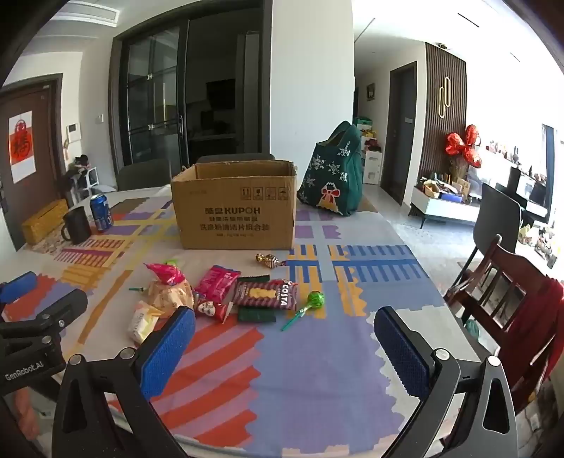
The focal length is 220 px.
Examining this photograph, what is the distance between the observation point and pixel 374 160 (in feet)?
10.810

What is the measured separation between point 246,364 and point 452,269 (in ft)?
6.496

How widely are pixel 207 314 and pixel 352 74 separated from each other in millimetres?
1672

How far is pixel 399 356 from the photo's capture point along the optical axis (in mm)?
75

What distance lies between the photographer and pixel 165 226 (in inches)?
20.27

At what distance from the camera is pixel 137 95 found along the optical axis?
1290 mm

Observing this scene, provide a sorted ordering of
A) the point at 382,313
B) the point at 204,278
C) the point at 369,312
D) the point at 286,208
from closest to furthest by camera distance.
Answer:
the point at 382,313 → the point at 369,312 → the point at 204,278 → the point at 286,208

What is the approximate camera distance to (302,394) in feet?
0.629

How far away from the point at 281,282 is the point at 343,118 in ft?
4.789

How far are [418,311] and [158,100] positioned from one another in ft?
7.080

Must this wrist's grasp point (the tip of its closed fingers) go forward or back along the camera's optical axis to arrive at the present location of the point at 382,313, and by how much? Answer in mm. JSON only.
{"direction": "back", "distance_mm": 34}

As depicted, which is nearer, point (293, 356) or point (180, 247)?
point (293, 356)

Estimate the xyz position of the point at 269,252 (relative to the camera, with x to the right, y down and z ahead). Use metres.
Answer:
(-0.031, 0.019, 0.421)

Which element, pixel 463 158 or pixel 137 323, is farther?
pixel 463 158

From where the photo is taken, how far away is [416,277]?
353 millimetres

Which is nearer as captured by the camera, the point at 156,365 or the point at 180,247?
the point at 156,365

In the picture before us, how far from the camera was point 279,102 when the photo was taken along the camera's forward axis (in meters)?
1.295

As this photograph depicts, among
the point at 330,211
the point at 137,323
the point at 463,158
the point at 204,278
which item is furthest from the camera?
the point at 463,158

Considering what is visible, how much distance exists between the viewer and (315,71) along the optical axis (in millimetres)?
1160

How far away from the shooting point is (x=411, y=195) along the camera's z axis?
2.323 m

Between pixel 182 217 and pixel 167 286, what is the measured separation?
154 millimetres

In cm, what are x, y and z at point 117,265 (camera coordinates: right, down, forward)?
(-36.3, 4.8, 36.5)

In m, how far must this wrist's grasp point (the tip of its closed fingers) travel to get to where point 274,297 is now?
0.172

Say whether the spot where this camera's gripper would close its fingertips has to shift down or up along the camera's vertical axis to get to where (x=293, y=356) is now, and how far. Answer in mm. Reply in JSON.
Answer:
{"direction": "down", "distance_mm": 100}

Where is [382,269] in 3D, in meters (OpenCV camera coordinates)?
(0.183, 0.051, 0.377)

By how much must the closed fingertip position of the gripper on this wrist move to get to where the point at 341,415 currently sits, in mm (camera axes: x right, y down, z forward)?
(57, 143, 37)

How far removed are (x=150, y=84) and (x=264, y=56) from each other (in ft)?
3.460
